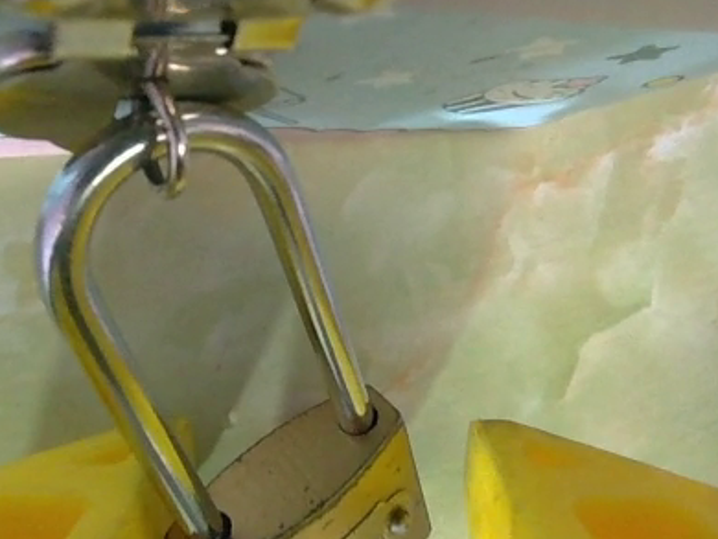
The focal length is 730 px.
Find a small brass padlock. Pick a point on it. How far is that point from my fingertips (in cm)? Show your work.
Where the fingertips would meet: pixel (328, 411), depth ≈ 9.5 cm
Small brass padlock: pixel (306, 530), depth ≈ 8.3 cm
Forward = object depth - fingertip depth = 8.3 - 9.5 = -1.2 cm
Right of the fingertips ≈ -0.3 cm
Down from the fingertips ≈ 1.0 cm
Straight-line distance = sqrt(forward^2 + right^2 + down^2) = sqrt((-1.2)^2 + (-0.3)^2 + 1.0^2) = 1.6 cm
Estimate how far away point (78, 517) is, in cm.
6.8
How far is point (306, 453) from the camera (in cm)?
8.8
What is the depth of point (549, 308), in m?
0.12
